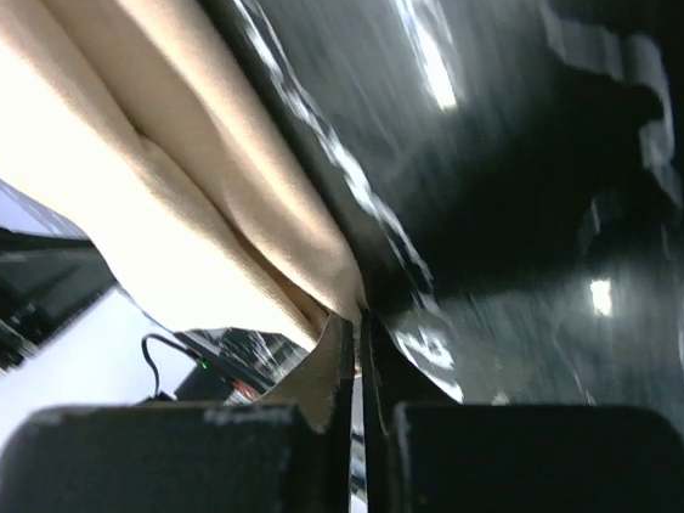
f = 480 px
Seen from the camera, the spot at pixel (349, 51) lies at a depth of 7.1 cm.
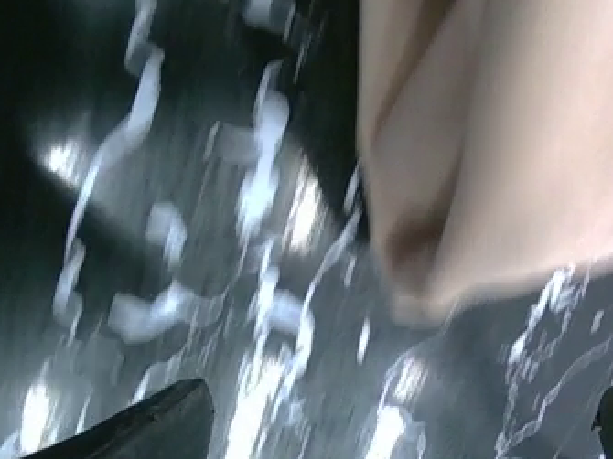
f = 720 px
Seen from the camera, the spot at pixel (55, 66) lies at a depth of 12.8 cm.
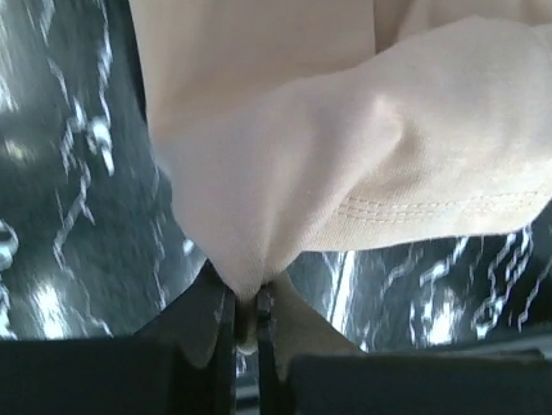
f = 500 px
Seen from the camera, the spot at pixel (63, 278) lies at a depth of 28.0 cm.
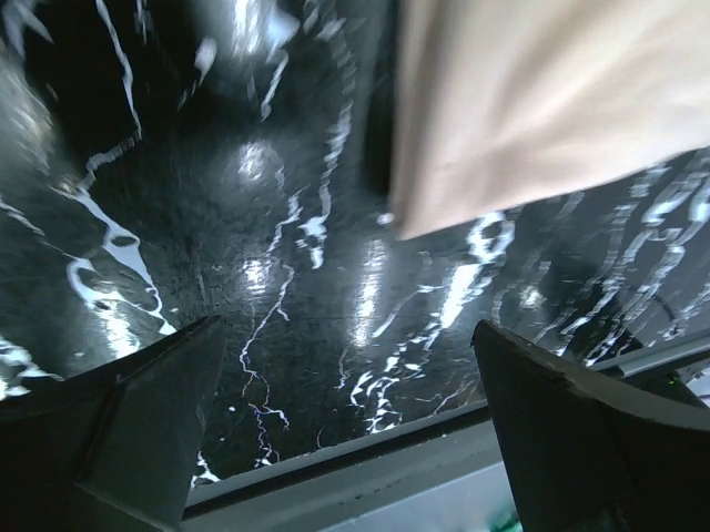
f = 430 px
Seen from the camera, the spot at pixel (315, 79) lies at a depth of 13.0 cm.
